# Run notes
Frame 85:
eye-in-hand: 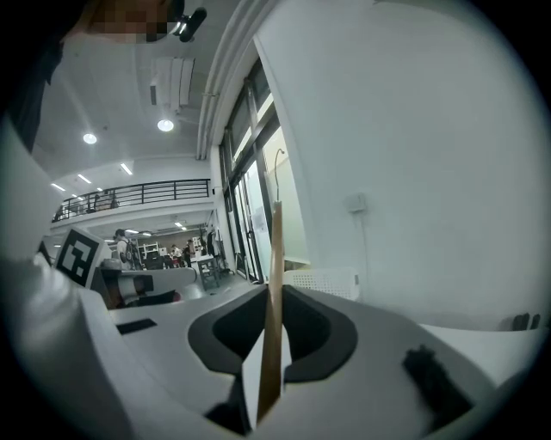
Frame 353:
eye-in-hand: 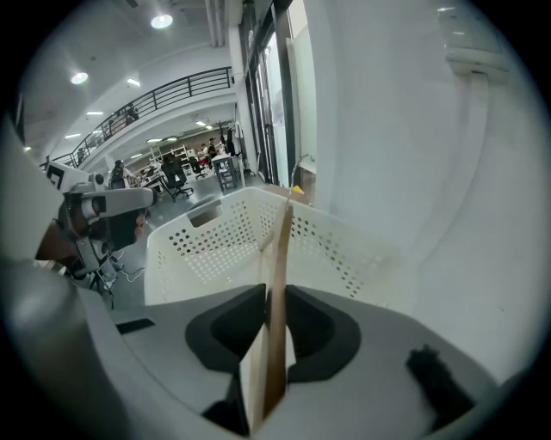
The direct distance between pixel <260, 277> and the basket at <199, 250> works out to 19 cm.
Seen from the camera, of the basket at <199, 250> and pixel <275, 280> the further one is the basket at <199, 250>.
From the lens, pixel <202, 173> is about 453 cm away.
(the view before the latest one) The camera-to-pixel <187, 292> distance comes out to 282 cm.
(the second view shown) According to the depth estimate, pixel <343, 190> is 32 cm from the camera.
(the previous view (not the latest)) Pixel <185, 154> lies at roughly 434 cm from the camera.
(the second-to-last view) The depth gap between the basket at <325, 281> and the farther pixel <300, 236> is 89 cm.
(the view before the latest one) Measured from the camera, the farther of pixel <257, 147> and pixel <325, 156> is pixel <257, 147>.
